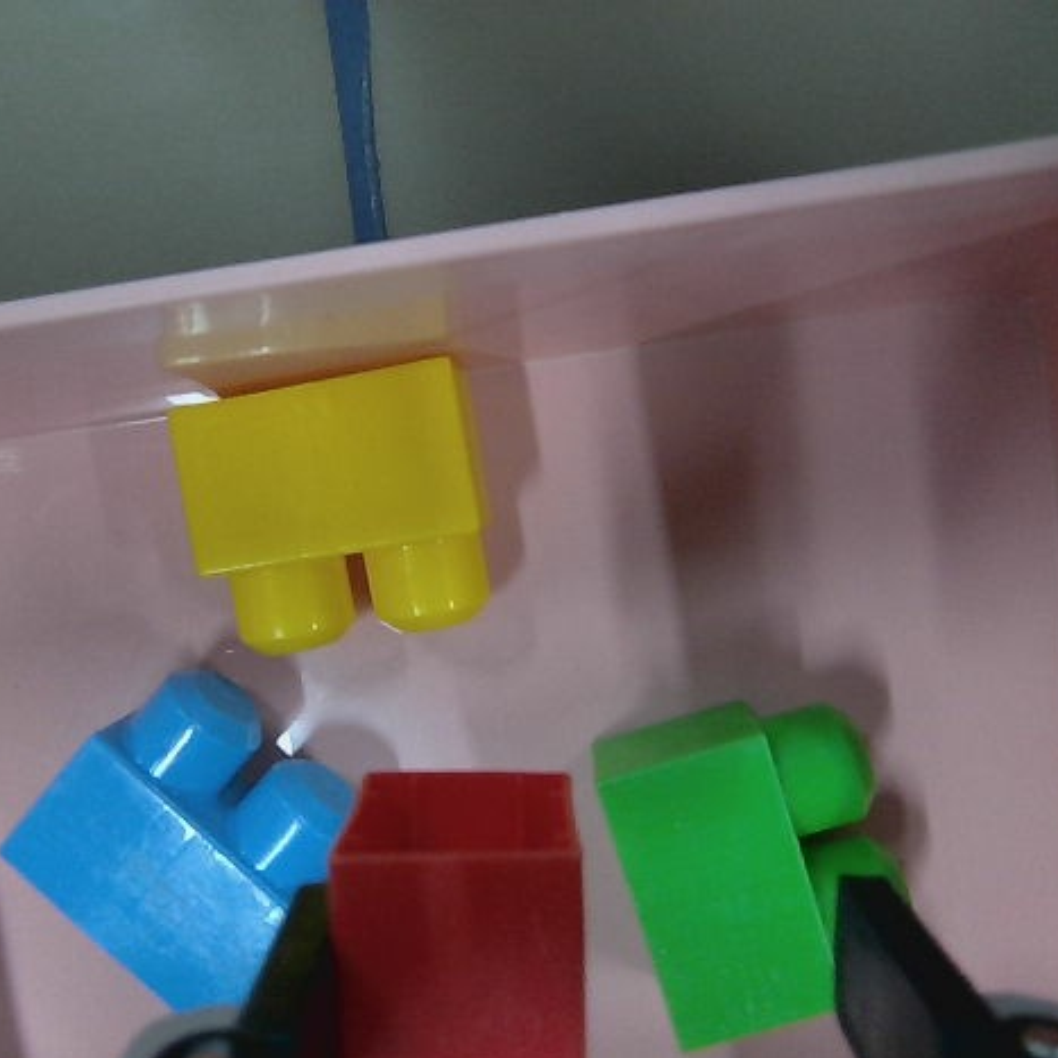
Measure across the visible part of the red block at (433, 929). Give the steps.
True size ≈ 3.4 cm
Edge pixels: (331, 929), (583, 929)
Apparent size = 583 − 331 = 252 px
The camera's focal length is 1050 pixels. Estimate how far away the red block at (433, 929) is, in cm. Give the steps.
Depth = focal length × true size / apparent size = 1050 × 3.4 / 252 = 14.2 cm
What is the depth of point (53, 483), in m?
0.264
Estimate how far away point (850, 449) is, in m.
0.248
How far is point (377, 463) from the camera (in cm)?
22.4
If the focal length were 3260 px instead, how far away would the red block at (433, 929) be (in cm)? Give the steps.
Depth = focal length × true size / apparent size = 3260 × 3.4 / 252 = 44.0 cm
